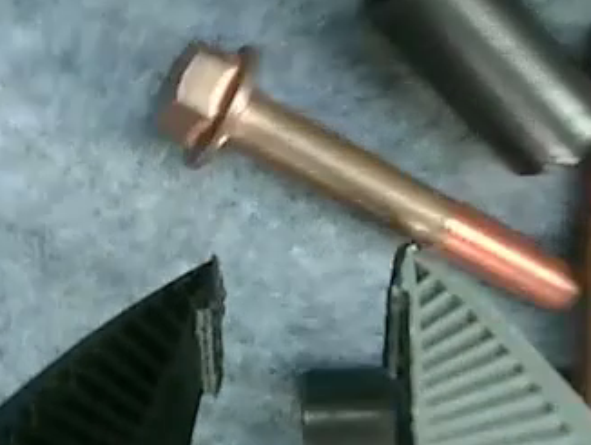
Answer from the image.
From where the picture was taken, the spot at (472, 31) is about 4.4 in away.
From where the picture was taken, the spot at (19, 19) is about 4.9 in away.
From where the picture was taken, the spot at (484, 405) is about 3.8 in away.
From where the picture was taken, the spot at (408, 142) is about 5.3 in away.
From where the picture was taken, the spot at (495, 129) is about 4.7 in away.
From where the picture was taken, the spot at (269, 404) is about 6.4 in away.
